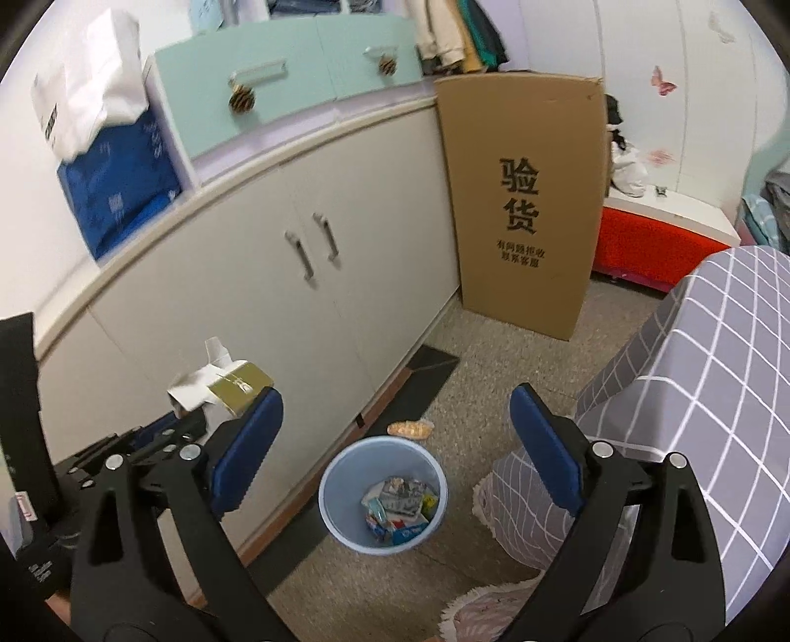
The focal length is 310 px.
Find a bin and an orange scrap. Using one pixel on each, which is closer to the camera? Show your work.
Bin: pixel (340, 523), depth ≈ 49.4 cm
Orange scrap: pixel (410, 429), depth ≈ 82.5 cm
Comparison: 49.4 < 82.5
Answer: bin
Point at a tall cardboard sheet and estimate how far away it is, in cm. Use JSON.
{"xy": [528, 207], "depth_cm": 74.9}
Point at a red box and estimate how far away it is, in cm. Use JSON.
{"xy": [656, 252], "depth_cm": 83.3}
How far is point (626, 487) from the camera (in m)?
0.05
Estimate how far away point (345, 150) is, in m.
0.55
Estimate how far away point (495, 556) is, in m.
0.52
